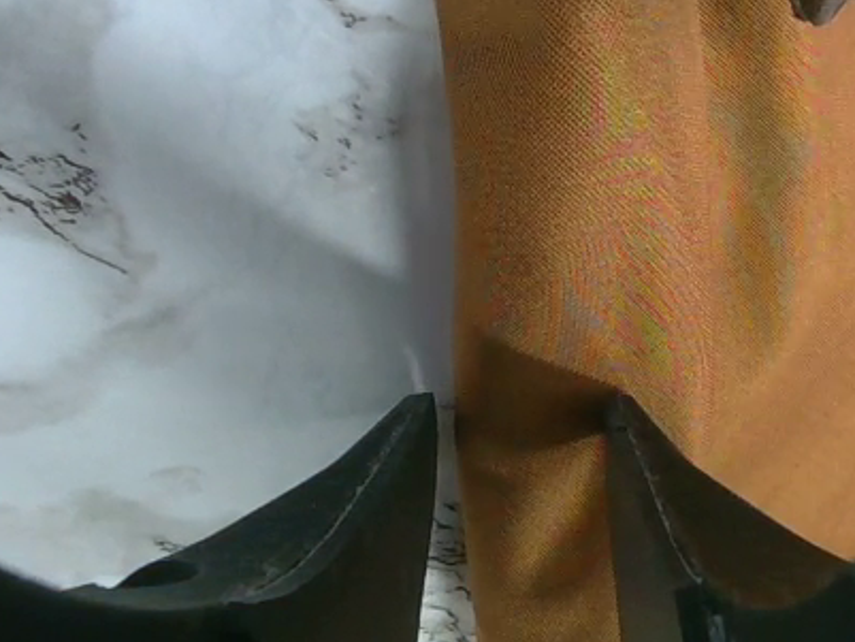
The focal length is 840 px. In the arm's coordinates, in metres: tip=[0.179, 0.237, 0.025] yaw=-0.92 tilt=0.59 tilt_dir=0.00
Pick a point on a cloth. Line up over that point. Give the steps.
Cloth: at (830, 239)
Spot straight below the gripper: (519, 418)
Gap right in the image ≈ 0.074 m
Gap up in the image ≈ 0.021 m
Image right, in the arm's axes = (cos(yaw), sin(yaw)) = (cos(-0.92), sin(-0.92)) = (0.606, -0.796)
Image up, in the arm's axes = (-sin(yaw), cos(yaw)) = (0.796, 0.606)
Move = gap right × image right + gap up × image up = 0.074 × (0.606, -0.796) + 0.021 × (0.796, 0.606) = (0.062, -0.046) m
Goal = tip + move = (0.179, 0.237) + (0.062, -0.046) = (0.241, 0.191) m
Length of the move = √(0.062² + (-0.046)²) = 0.077 m
Lined up to begin with (within 0.02 m)? 0.077 ≥ 0.02, so no
